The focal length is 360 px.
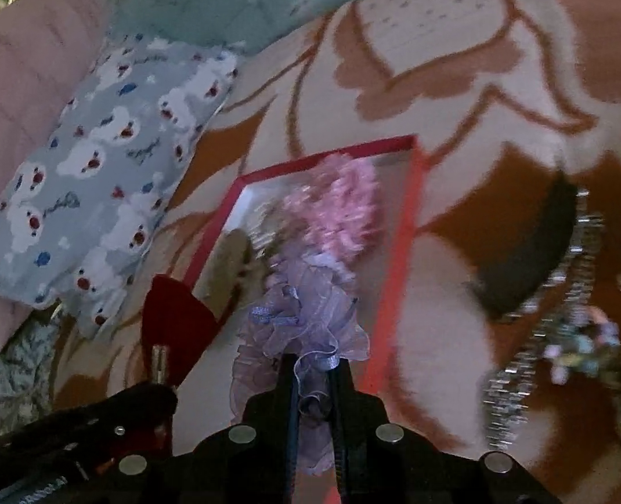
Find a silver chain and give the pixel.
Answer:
[580,282]

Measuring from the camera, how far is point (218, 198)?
44.7cm

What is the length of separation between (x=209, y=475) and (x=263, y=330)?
0.067 meters

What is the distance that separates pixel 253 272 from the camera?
29.7 cm

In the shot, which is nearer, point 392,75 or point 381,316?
point 381,316

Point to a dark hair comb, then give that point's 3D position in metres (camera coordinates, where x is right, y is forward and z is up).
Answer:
(530,252), at (0.139, 0.198, 0.002)

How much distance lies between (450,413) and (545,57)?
33.3cm

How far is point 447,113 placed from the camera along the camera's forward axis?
29.6 cm

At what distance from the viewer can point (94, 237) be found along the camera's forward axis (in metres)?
0.426

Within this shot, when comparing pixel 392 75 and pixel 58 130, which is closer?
pixel 392 75

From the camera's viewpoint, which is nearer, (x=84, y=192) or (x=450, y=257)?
(x=450, y=257)

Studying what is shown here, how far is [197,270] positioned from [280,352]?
24.8cm

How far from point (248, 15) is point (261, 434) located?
617 mm

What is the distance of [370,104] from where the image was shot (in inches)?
14.22

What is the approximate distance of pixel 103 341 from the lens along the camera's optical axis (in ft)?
1.403

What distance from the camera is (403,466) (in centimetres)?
6.2

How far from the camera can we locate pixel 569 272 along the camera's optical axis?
179mm

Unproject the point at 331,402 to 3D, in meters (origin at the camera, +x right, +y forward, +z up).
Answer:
(0.006, 0.097, -0.043)

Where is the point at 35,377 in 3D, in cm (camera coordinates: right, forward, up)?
(-54.4, 52.4, -23.7)
